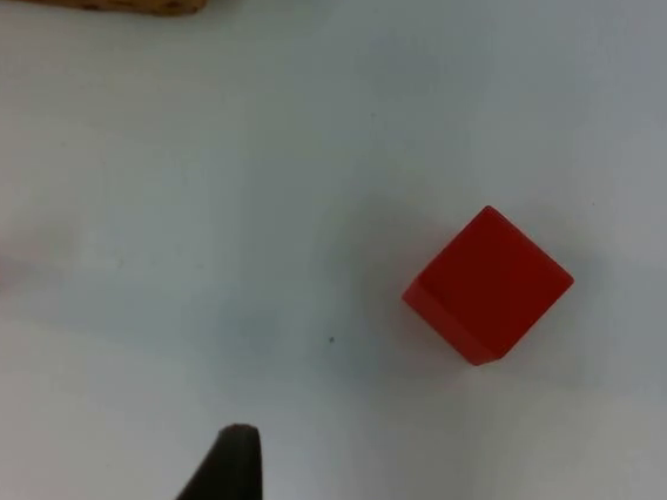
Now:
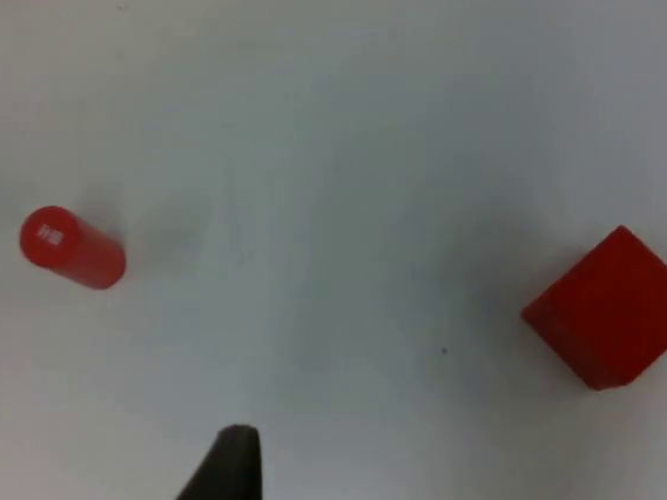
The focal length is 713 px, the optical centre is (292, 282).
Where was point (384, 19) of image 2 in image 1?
[251, 11]
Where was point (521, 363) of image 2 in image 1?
[406, 344]
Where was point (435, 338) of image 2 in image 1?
[323, 327]
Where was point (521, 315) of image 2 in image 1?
[403, 297]
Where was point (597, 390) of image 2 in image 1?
[475, 365]
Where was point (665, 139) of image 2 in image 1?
[525, 120]
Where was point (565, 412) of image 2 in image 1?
[450, 388]
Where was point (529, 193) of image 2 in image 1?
[403, 178]
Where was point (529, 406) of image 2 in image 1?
[416, 386]
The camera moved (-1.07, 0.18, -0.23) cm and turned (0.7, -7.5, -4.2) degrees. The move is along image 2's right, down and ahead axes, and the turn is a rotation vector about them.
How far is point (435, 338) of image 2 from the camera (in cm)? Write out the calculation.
Match in image 1: (323, 327)
Lens distortion: small
Without the rotation = (323, 327) rotated by (-0.7, 7.5, 4.2) degrees = (414, 342)
Parallax in x = 414 - 435 = -21 px
Pixels from centre = 414 - 292 = 122 px
Depth = (focal length * move right - pixels from centre * move ahead) / parallax = (713 * (-1.07) - 122 * (-0.23)) / (-21) = (-762.91 - (-28.06)) / (-21) = -734.85 / (-21) = 35.0 cm
